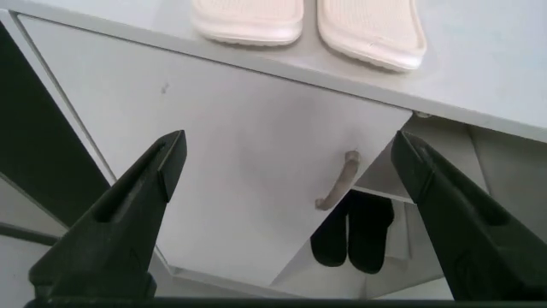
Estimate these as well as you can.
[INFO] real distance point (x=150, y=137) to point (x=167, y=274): 707 millimetres.
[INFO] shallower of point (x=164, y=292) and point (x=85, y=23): Point (x=85, y=23).
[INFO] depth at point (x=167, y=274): 853 millimetres.
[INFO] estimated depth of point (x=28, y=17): 203 millimetres.
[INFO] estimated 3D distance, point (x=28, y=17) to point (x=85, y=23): 48 millimetres.
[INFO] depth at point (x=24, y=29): 214 millimetres.
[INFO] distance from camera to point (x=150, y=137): 295 millimetres.
